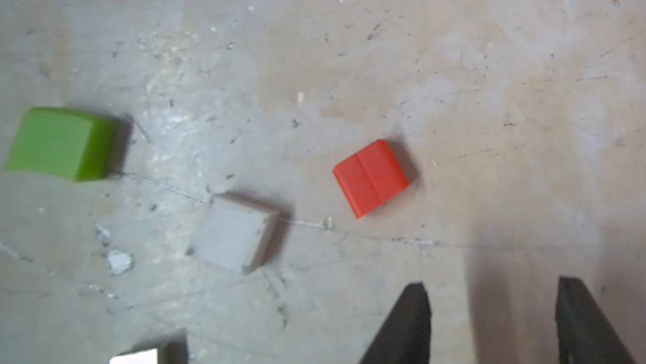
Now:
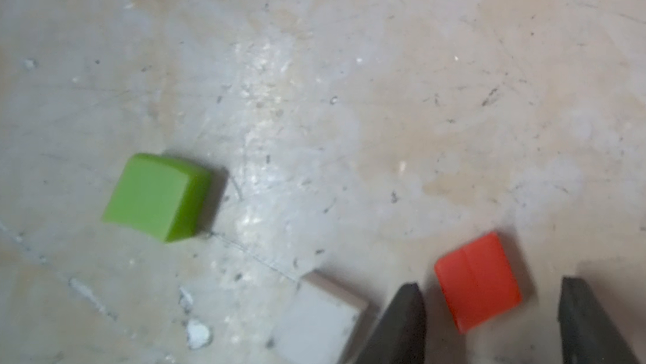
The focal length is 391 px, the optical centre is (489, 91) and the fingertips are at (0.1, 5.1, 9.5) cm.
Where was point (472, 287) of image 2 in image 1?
[366, 184]
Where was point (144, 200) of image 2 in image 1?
[46, 148]
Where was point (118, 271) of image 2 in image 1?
[28, 219]
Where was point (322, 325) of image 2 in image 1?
[236, 230]
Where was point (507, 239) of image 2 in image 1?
[396, 145]
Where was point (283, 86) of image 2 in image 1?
[179, 37]
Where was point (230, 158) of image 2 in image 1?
[133, 105]
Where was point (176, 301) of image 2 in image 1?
[93, 237]
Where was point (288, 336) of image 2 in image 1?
[206, 244]
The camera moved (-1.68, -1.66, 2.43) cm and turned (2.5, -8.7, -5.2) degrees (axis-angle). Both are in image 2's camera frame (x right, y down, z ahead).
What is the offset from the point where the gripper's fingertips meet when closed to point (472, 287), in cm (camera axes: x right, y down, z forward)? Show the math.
Same point in image 1: (366, 184)
Lens distortion: small
Without the rotation = (366, 184) rotated by (-2.5, 8.7, 5.2) degrees = (419, 190)
Shift in y = 190 − 287 = -97 px
Pixels from centre = 190 − 91 = 99 px
Depth = (focal length × move down − pixels from centre × move ahead) / shift = (391 × (-1.66) − 99 × 2.43) / (-97) = (-649.06 − 240.57) / (-97) = -889.63 / (-97) = 9.2 cm
Right of the camera ≈ -0.4 cm
Down from the camera ≈ 4.3 cm
Offset = (right, down, depth) − fingertips = (-0.4, 4.3, 9.2) − (0.1, 5.1, 9.5) = (-0.5, -0.8, -0.3) cm
Would the fingertips close on that exact spot? yes
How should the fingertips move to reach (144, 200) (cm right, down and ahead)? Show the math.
Same point in image 1: (46, 148)
Lens distortion: small
Without the rotation = (46, 148) rotated by (-2.5, 8.7, 5.2) degrees = (157, 124)
Shift in y = 124 − 200 = -76 px
Pixels from centre = 124 − 91 = 33 px
Depth = (focal length × move down − pixels from centre × move ahead) / shift = (391 × (-1.66) − 33 × 2.43) / (-76) = (-649.06 − 80.19) / (-76) = -729.25 / (-76) = 9.6 cm
Right of the camera ≈ -8.5 cm
Down from the camera ≈ 2.5 cm
Offset = (right, down, depth) − fingertips = (-8.5, 2.5, 9.6) − (0.1, 5.1, 9.5) = (-8.6, -2.6, 0.1) cm
Would the fingertips close on that exact spot? no
